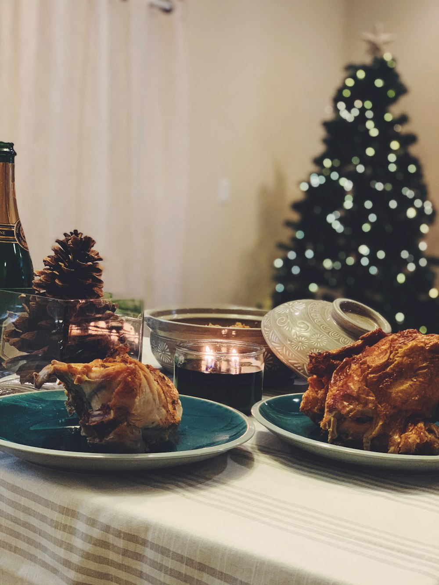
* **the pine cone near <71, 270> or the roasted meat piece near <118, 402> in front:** roasted meat piece
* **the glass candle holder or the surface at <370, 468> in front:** surface at <370, 468>
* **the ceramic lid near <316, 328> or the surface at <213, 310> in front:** ceramic lid near <316, 328>
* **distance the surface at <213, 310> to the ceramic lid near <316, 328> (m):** 0.32
